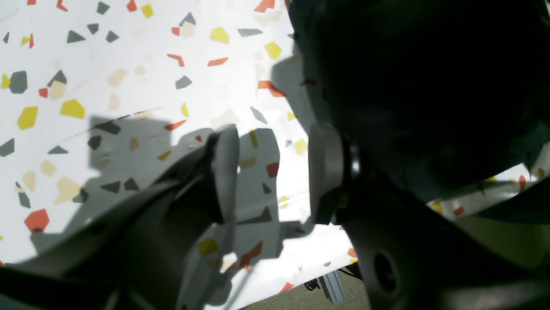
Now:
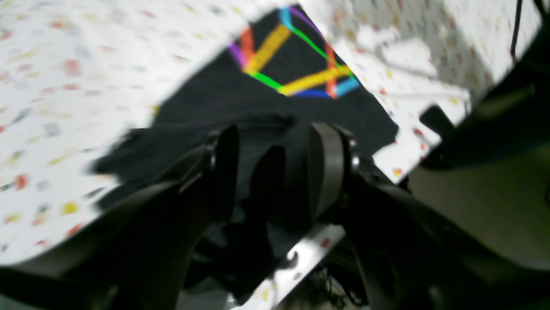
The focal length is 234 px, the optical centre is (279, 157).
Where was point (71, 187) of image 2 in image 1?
[224, 11]
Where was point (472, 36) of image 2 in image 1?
out of view
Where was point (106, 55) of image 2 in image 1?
out of view
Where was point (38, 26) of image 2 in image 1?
out of view
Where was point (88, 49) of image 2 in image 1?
out of view
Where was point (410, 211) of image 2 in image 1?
on the gripper
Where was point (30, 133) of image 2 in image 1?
out of view
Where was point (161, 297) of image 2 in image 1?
on the gripper
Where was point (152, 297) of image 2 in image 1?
on the gripper
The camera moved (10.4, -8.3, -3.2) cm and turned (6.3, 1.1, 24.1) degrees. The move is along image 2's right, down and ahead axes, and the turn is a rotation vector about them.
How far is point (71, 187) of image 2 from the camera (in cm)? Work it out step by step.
Match in image 1: (224, 11)
Lens distortion: small
With the camera's turn undone = (224, 11) rotated by (-6.3, -1.1, -24.1) degrees = (175, 77)
Parallax in y = 77 - 187 = -110 px
Pixels from centre = 77 - 157 = -80 px
Depth = (focal length × move down - pixels from centre × move ahead) / parallax = (234 × (-8.3) - (-80) × (-3.2)) / (-110) = (-1942.2 - 256) / (-110) = -2198.2 / (-110) = 20.0 cm
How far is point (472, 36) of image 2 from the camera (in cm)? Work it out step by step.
Match in image 1: out of view, so can't triangulate
Depth ≈ 32.2 cm
